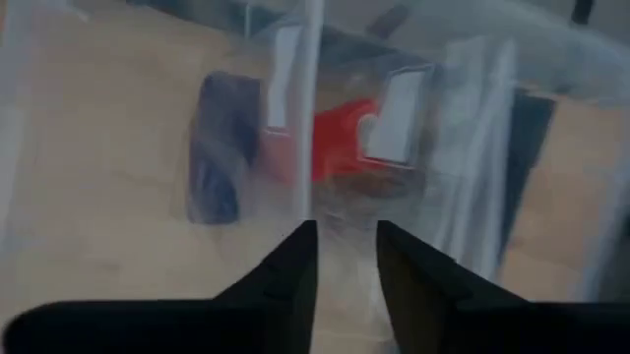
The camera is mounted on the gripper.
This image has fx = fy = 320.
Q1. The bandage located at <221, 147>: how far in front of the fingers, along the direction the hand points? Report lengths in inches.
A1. ~6.2 in.

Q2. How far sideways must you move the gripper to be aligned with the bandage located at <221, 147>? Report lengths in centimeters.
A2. Left 9.0 cm.

